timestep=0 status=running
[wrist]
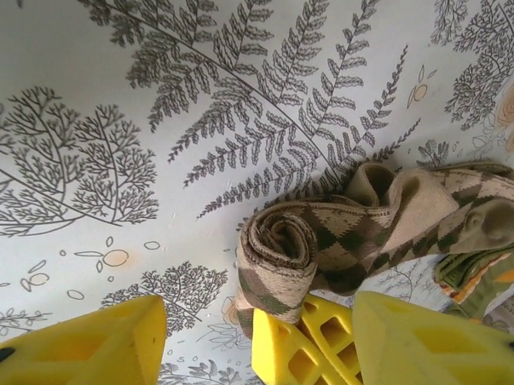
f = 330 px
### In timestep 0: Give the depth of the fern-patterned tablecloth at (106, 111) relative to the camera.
9.1 cm

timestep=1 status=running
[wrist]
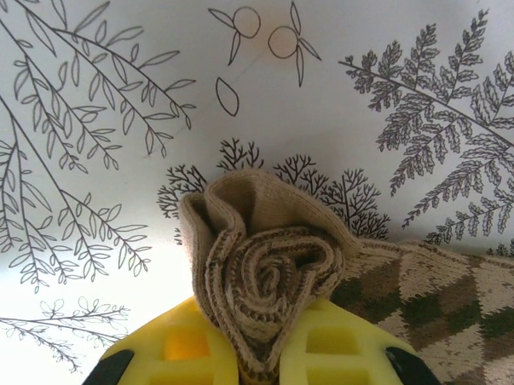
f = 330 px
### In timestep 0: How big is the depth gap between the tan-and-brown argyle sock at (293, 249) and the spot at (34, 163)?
4.1 cm

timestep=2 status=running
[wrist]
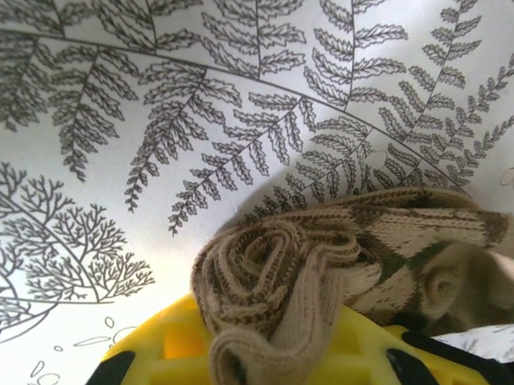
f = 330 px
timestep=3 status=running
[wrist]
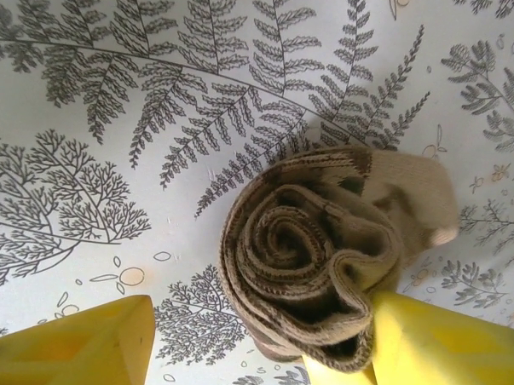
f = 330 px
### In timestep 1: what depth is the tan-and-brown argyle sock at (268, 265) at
8.0 cm

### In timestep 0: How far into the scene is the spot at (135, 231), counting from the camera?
12.2 cm

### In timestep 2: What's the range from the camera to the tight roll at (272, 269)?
7.8 cm

